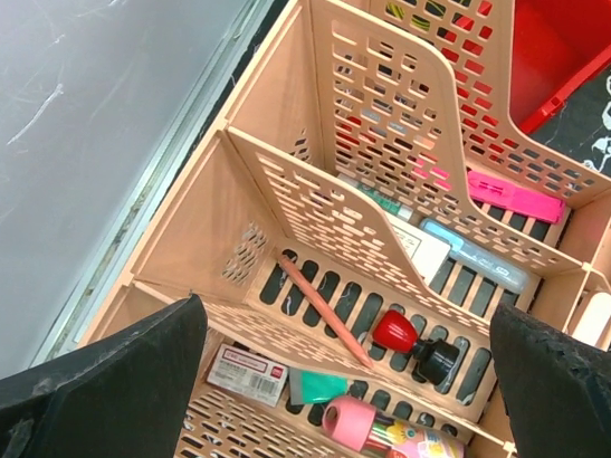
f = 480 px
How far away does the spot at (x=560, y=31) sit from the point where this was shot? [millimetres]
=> It's roughly 502 mm from the lens.
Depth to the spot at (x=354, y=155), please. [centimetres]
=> Close to 39.9 cm.
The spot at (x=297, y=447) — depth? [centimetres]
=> Its depth is about 38.6 cm.
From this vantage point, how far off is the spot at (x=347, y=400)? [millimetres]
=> I'd say 419 mm.
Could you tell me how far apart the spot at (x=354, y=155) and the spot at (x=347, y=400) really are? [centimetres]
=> Best guess: 21.2 cm.
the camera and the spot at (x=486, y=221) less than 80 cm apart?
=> yes
